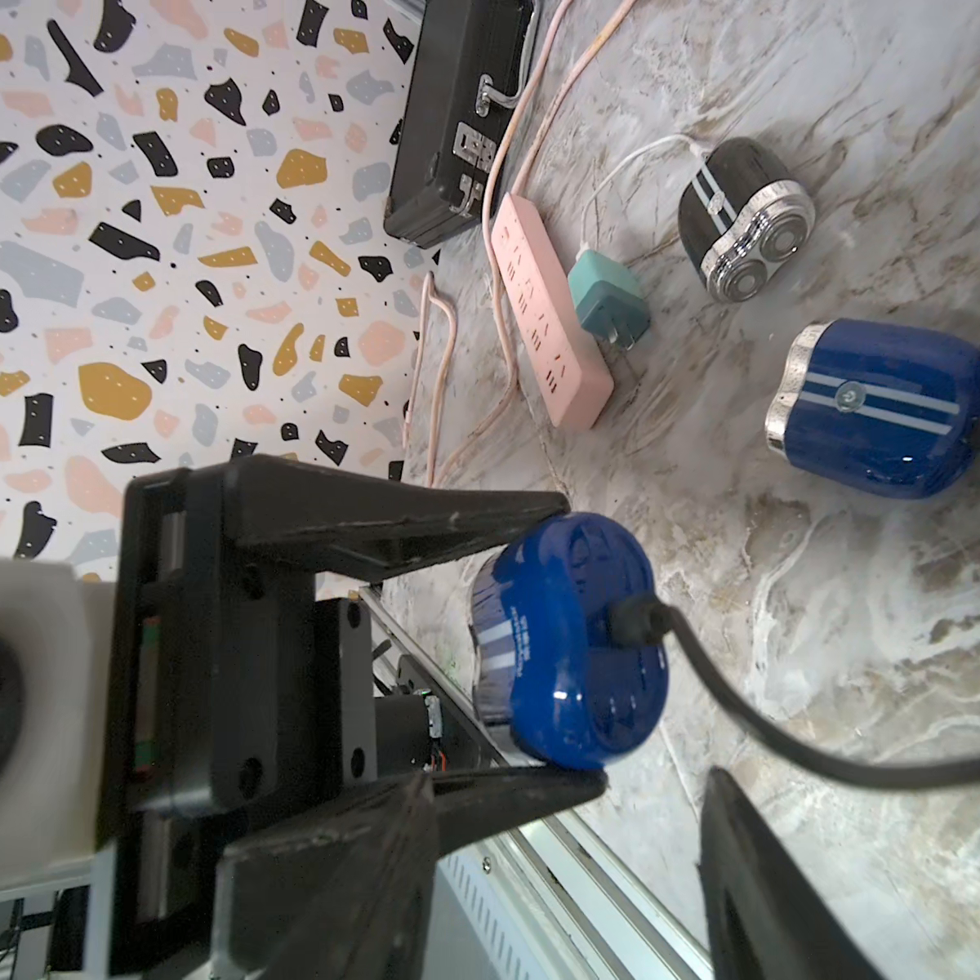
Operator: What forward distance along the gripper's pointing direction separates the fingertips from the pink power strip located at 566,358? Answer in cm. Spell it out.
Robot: Twenty-nine centimetres.
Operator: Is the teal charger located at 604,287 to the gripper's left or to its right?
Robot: Right.
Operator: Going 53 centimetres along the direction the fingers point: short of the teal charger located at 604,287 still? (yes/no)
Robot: No.
